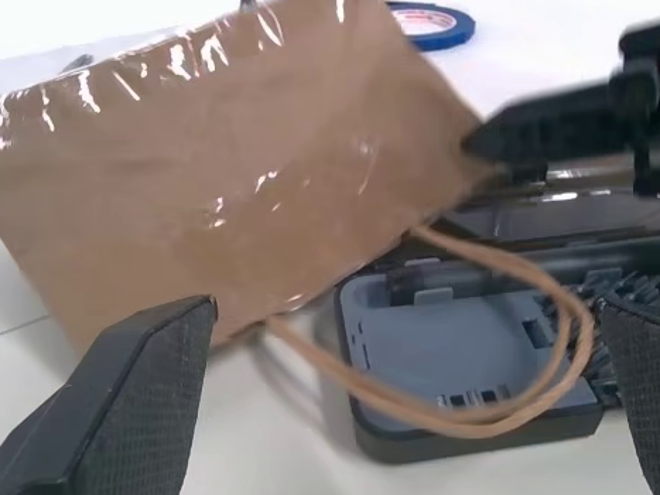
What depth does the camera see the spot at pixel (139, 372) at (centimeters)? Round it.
Around 7 centimeters.

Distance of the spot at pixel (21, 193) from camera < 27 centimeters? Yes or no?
yes

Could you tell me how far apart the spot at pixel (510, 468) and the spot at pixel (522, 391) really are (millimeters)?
Best guess: 26 millimeters.

